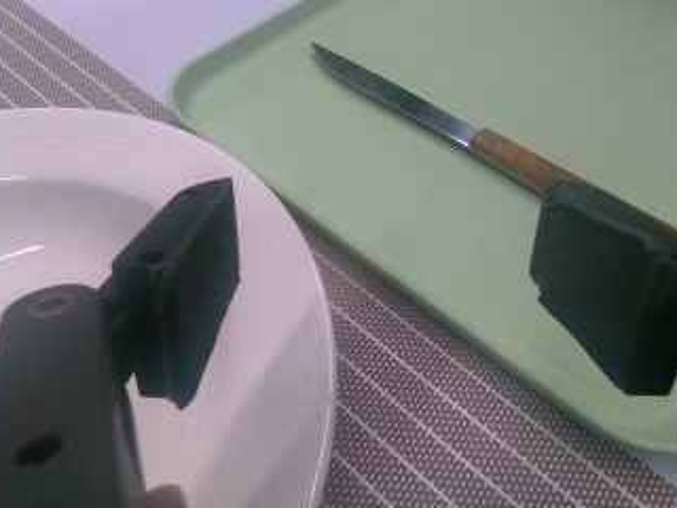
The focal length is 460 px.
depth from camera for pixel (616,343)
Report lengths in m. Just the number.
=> 0.086
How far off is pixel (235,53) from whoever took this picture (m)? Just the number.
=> 0.246
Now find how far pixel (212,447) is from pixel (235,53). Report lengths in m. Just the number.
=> 0.201
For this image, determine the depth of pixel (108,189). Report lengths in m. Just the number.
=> 0.170
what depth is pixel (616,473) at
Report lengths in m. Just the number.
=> 0.141
